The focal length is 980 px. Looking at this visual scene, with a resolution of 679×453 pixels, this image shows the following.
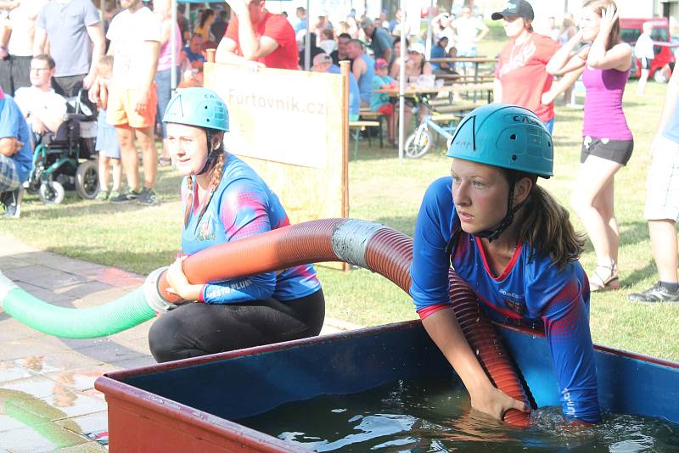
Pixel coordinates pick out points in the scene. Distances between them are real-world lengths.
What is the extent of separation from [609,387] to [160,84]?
37.3 feet

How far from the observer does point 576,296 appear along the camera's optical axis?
3.32 meters

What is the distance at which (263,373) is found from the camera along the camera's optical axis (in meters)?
3.62

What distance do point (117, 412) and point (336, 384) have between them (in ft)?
3.75

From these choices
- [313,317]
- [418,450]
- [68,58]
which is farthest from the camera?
[68,58]

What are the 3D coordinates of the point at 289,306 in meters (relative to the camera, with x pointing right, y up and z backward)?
(-0.23, -0.37, -4.60)

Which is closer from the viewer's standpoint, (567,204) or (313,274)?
(313,274)

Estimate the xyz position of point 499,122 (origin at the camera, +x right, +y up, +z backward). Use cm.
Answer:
(53, 35, -328)

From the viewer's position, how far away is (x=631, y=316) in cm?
680

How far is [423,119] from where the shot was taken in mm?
15984

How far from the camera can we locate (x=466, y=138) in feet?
10.7

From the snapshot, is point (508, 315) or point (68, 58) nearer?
point (508, 315)

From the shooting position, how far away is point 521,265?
3375 mm

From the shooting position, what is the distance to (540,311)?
345cm

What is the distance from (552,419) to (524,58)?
20.5 feet

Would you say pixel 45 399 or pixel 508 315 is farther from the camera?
pixel 45 399

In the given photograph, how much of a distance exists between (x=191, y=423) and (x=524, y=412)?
1.40m

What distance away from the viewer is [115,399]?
2.98m

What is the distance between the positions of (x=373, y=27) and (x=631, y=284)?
15.7 m

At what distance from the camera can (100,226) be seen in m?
10.2

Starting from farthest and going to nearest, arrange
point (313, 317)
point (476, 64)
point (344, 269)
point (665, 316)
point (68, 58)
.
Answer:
1. point (476, 64)
2. point (68, 58)
3. point (344, 269)
4. point (665, 316)
5. point (313, 317)

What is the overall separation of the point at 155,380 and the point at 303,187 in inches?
217

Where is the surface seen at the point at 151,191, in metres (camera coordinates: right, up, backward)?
(-2.23, 0.42, -11.68)
